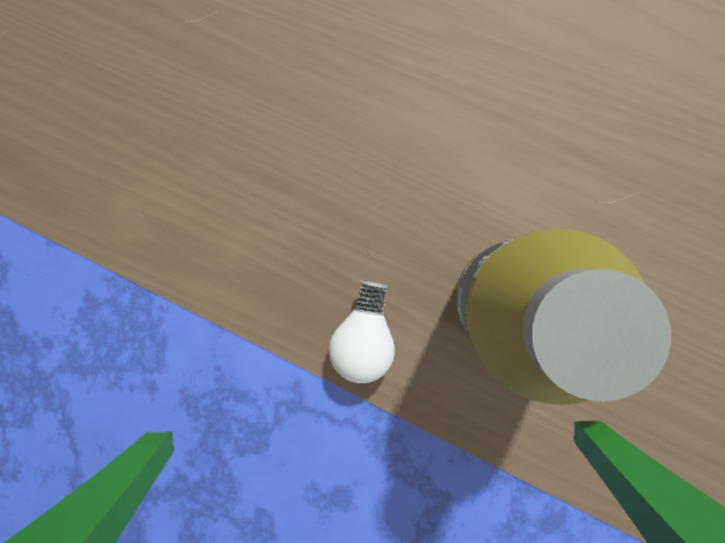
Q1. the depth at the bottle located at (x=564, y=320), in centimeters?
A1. Maybe 12 centimeters.

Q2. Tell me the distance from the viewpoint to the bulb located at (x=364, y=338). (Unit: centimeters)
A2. 24 centimeters or so.

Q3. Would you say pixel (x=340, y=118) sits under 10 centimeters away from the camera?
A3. No.

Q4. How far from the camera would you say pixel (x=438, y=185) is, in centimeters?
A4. About 26 centimeters.

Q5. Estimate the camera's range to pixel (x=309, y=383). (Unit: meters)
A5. 0.27 meters from the camera.

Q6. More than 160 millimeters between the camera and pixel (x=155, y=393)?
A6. Yes.

